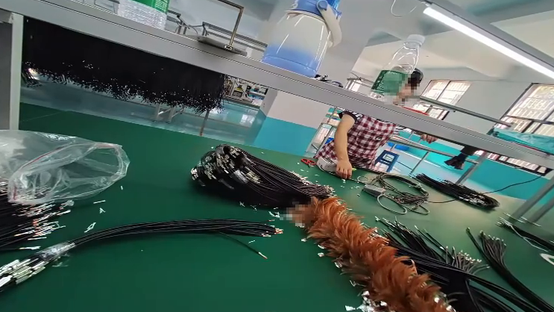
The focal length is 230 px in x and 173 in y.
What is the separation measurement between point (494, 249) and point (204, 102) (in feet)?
6.663

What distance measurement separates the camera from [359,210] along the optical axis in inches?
33.90

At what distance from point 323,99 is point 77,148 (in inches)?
21.22

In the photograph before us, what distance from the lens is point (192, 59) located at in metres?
0.355

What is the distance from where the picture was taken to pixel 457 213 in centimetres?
121.7

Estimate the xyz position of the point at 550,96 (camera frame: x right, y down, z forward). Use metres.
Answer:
(9.161, -2.652, 7.469)

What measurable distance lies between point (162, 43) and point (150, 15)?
0.074 meters

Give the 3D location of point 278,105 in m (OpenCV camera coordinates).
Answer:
(0.018, -0.592, 2.038)

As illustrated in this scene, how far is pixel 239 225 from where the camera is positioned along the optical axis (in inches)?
21.27

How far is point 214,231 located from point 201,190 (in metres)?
0.192

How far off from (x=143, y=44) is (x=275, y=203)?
573 millimetres

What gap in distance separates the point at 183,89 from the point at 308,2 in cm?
155.3

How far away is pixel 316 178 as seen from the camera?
1.054 m

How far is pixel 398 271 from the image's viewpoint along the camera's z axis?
1.558ft

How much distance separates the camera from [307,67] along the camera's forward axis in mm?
454

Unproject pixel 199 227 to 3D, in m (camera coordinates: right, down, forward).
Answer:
(-0.157, 0.193, 0.490)

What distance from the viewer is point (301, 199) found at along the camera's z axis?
0.715 metres

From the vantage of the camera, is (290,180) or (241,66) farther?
(290,180)

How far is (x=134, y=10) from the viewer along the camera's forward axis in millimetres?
345
